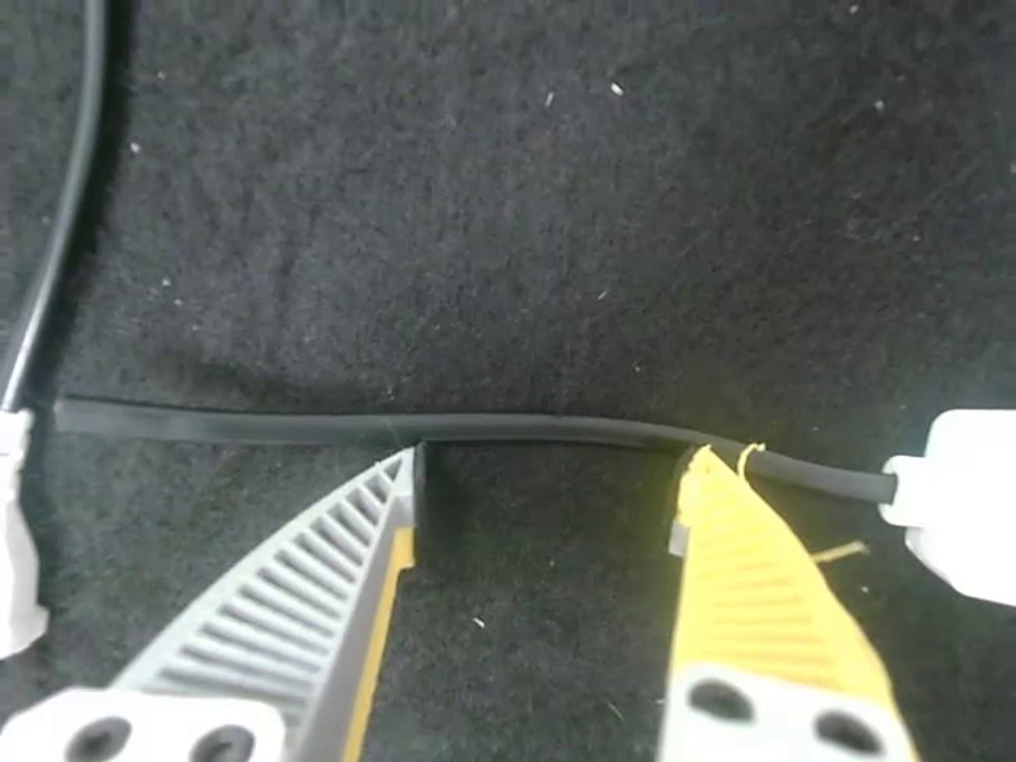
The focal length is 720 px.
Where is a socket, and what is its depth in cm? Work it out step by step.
Position in the image: (969, 502)
Opposite edges: (946, 411), (946, 583)
Apparent size = 583 - 411 = 172 px
Real size ≈ 2.7 cm
Depth = focal length · real size / apparent size = 720 · 2.7 / 172 = 11.3 cm
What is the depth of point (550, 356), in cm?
11.9
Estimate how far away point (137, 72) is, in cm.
10.8
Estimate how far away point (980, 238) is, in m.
0.12
